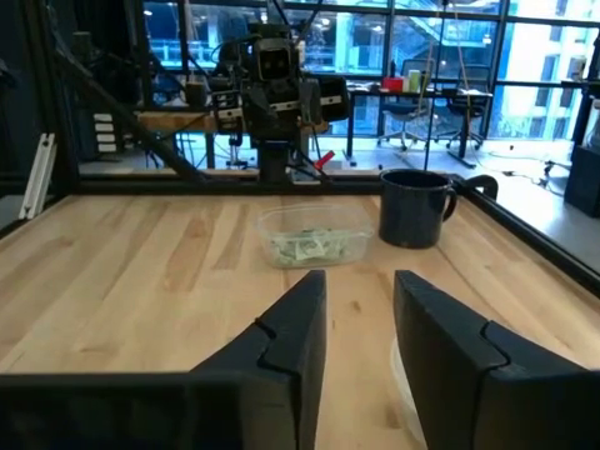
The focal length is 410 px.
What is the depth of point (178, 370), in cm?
32.5
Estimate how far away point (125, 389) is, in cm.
3.5
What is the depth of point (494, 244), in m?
0.58
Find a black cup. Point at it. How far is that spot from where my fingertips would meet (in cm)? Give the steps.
Where the fingertips would meet: at (369, 291), depth ~ 10.9 cm
Black cup: at (414, 205), depth ~ 53.1 cm
Ahead = object depth - fingertip depth = 53.1 - 10.9 = 42.2 cm
Right of the fingertips ~ 10.0 cm
Down from the fingertips ~ -4.0 cm
Straight-line distance = sqrt(ahead**2 + right**2 + down**2) = sqrt(42.2**2 + 10.0**2 + (-4.0)**2) = 43.6 cm
